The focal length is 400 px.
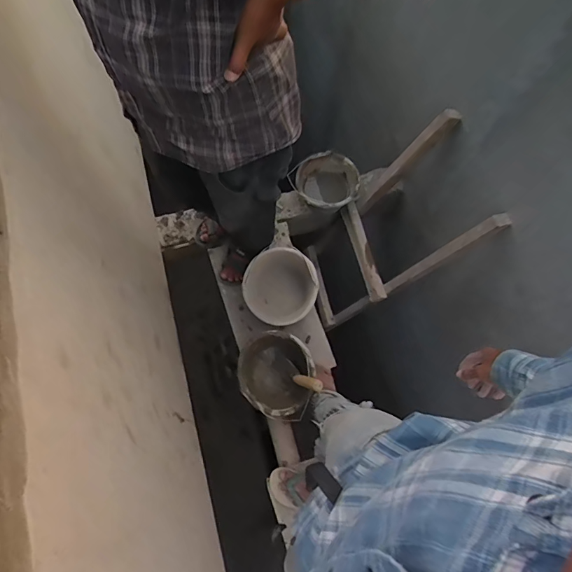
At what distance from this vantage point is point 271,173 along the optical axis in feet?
2.554

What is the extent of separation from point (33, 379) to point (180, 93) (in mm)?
436

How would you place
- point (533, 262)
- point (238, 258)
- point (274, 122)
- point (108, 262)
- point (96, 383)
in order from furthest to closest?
point (238, 258), point (533, 262), point (108, 262), point (96, 383), point (274, 122)

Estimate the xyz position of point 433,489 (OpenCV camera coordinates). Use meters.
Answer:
(0.083, 0.116, 0.230)

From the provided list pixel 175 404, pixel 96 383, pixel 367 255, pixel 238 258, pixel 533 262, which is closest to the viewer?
pixel 96 383

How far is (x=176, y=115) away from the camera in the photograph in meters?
0.626

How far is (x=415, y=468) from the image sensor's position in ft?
0.899

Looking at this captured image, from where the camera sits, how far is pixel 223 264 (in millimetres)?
1439

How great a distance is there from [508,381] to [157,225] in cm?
146.2

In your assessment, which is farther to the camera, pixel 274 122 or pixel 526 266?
pixel 526 266

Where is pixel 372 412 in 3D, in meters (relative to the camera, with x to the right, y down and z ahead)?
(0.156, 0.228, 0.732)

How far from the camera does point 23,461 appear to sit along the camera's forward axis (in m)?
0.469

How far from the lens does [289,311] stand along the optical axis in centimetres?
139.5

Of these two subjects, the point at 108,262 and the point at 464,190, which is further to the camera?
the point at 464,190

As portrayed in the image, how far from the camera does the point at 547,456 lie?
0.203 m

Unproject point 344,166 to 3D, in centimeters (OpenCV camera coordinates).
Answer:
(23.8, -48.7, 163.6)

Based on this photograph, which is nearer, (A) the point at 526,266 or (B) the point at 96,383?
(B) the point at 96,383

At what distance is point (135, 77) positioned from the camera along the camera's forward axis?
0.552 meters

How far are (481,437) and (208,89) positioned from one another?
1.714 feet

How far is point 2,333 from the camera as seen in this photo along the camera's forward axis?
1.598ft

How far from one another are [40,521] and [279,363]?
0.921 metres

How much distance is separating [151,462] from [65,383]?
0.402m

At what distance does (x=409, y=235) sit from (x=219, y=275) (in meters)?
0.809
